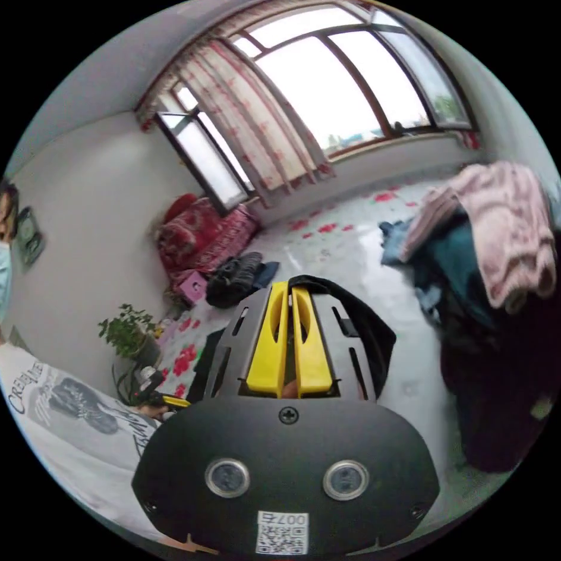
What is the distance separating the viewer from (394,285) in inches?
20.52

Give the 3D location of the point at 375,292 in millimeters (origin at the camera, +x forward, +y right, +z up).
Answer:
(549, 349, -41)

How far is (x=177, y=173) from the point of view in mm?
1525

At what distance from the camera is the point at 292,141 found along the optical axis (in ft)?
4.140

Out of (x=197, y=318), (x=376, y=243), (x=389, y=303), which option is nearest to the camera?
(x=389, y=303)

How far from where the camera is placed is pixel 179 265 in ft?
4.556

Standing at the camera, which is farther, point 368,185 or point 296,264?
point 368,185

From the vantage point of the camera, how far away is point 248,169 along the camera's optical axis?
5.060 ft

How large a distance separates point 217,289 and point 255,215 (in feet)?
4.210

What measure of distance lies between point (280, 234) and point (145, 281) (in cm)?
140.0

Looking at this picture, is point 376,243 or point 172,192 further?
point 172,192

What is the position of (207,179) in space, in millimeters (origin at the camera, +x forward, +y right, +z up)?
(1408, -732, 1025)

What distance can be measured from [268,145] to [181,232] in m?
1.199

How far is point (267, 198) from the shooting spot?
67.69 inches

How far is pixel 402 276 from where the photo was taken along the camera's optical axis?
53.0 centimetres

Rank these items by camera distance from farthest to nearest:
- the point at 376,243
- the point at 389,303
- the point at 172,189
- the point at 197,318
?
the point at 172,189 → the point at 197,318 → the point at 376,243 → the point at 389,303

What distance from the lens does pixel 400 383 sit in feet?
0.976

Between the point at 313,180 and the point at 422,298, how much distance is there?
1.502 metres

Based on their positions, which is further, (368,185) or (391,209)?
(368,185)

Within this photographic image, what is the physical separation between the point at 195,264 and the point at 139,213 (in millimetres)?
847

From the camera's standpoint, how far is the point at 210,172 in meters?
1.540

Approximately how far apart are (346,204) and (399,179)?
70.8 cm

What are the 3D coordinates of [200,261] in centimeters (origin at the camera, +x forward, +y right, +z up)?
(134.6, -69.6, 16.6)
